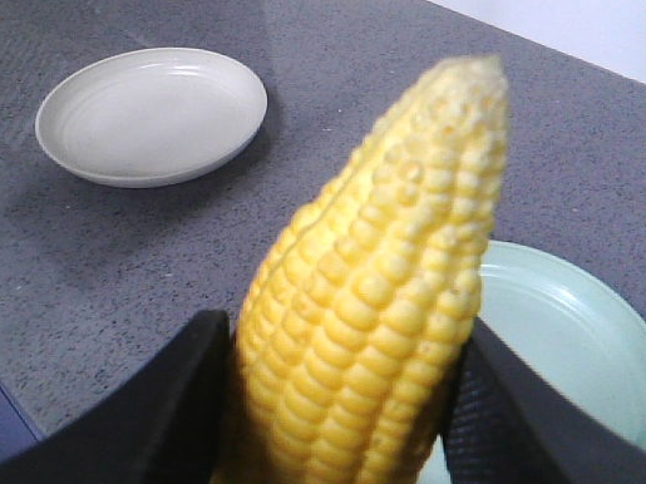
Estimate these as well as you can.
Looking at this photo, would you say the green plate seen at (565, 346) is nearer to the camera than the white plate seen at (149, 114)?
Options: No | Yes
Yes
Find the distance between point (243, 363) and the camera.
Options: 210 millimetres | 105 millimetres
105 millimetres
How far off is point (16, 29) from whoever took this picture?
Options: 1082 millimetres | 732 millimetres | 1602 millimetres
732 millimetres
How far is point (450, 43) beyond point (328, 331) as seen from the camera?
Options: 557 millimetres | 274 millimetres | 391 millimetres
557 millimetres
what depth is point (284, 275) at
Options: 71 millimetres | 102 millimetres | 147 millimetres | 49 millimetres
102 millimetres
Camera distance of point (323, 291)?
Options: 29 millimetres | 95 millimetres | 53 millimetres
95 millimetres
